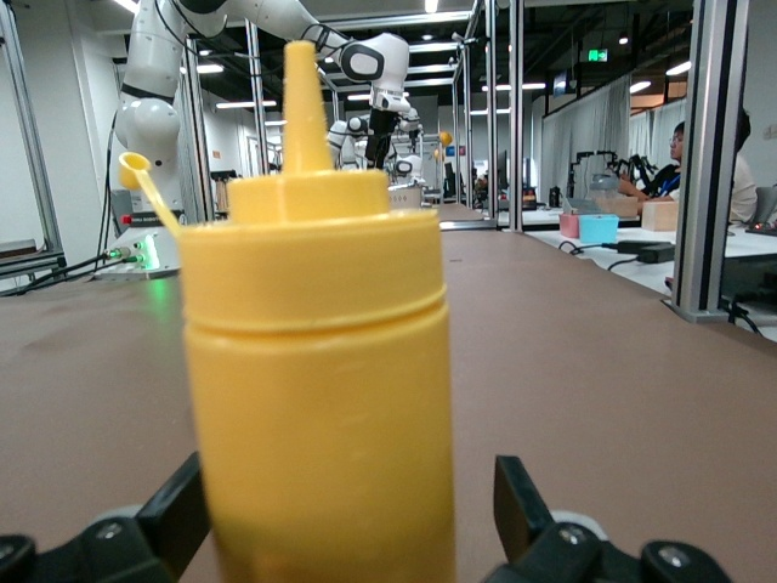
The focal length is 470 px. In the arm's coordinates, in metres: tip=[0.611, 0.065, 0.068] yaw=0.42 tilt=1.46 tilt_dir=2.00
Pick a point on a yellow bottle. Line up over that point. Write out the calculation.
Yellow bottle: at (317, 309)
Going straight down, the gripper lands: below the picture
Offset right in the picture ≈ 0.001 m
Offset up in the picture ≈ -0.063 m, after correcting for the viewing angle (in raw pixels, the point is above the landing spot)
Picture right, in the arm's axes = (cos(yaw), sin(yaw)) = (cos(0.42), sin(0.42)) = (0.913, 0.408)
Picture up, in the arm's axes = (-sin(yaw), cos(yaw)) = (-0.408, 0.913)
Move = offset right × picture right + offset up × picture up = 0.001 × (0.913, 0.408) + (-0.063) × (-0.408, 0.913) = (0.027, -0.057) m
New position = tip + move = (0.611, 0.065) + (0.027, -0.057) = (0.638, 0.008) m
Distance to move = √(0.027² + (-0.057)²) = 0.063 m
Lined up before moving (within 0.02 m)? 0.063 ≥ 0.02, so no
